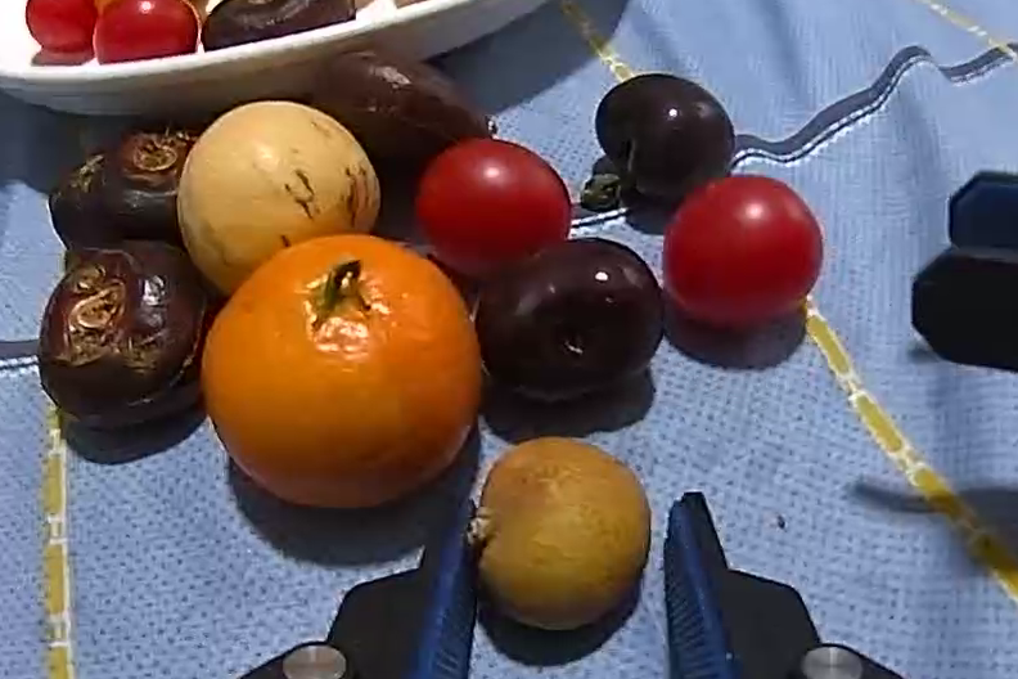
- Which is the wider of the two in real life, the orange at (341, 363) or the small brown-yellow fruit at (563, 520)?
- the orange
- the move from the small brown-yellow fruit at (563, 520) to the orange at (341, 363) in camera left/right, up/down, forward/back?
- 0.032m to the left, 0.021m up, 0.002m forward
